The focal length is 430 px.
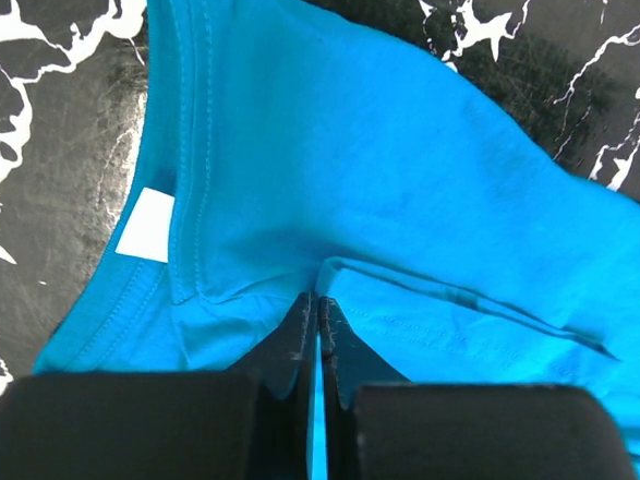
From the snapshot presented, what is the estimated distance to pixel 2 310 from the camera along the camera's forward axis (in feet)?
0.511

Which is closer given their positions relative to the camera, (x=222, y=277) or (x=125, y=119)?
(x=125, y=119)

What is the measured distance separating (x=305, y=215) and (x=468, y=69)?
0.251 ft

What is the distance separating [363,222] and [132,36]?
97 mm

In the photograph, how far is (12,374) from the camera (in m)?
0.168

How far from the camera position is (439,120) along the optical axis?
0.150 metres

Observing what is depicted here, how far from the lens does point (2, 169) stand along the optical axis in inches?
5.37

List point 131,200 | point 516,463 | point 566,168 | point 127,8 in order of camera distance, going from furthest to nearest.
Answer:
point 566,168 > point 131,200 > point 127,8 > point 516,463

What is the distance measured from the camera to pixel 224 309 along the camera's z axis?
164 millimetres

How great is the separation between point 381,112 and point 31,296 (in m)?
0.143

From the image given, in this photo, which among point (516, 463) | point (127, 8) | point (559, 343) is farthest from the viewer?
point (559, 343)

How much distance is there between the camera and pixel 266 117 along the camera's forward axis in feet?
0.463

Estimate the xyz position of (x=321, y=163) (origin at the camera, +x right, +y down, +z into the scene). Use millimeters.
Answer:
(0, -27, 149)

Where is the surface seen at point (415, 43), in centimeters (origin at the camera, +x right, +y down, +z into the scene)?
(3.2, -6.5, 14.1)

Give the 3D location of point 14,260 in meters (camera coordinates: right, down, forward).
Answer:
(-0.107, 0.007, 0.149)

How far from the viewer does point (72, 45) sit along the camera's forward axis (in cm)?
12.6

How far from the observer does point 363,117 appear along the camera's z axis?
0.477ft

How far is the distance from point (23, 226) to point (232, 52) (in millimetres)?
92

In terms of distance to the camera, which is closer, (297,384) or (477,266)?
(297,384)

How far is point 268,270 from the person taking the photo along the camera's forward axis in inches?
6.32

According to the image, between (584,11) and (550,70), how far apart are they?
21mm

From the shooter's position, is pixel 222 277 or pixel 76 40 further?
pixel 222 277

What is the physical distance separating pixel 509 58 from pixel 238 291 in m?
0.128
